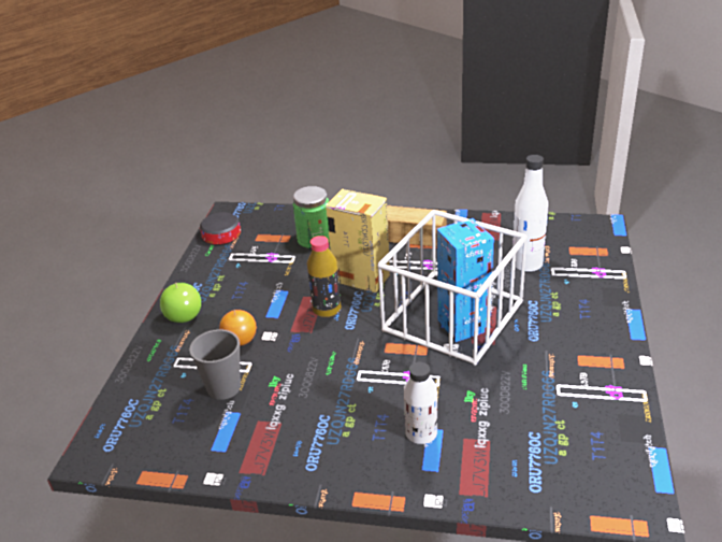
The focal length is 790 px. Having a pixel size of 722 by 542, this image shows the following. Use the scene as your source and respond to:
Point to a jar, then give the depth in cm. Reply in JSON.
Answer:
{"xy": [311, 214], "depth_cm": 161.3}

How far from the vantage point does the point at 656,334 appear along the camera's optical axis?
2609 mm

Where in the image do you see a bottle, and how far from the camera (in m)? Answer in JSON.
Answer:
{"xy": [531, 215], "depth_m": 1.485}

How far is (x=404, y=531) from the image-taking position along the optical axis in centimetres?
205.2

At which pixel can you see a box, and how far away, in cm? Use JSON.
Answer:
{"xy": [463, 272], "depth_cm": 132.0}

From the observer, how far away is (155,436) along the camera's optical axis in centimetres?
126.2

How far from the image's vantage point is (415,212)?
1.657m

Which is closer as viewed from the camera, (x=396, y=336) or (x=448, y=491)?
(x=448, y=491)

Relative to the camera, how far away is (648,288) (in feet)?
9.216

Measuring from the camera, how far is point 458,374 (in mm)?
1334

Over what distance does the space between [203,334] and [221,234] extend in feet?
1.368

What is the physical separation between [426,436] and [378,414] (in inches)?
3.84

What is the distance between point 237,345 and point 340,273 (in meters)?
0.330

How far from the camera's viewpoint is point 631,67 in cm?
260.4

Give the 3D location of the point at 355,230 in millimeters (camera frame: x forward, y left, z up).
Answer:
(1468, 11, 75)

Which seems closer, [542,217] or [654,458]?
[654,458]

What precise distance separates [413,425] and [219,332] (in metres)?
0.361

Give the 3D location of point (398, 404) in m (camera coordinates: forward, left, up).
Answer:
(1.286, -0.060, -0.217)

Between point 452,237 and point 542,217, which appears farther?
point 542,217

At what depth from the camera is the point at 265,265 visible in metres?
1.631
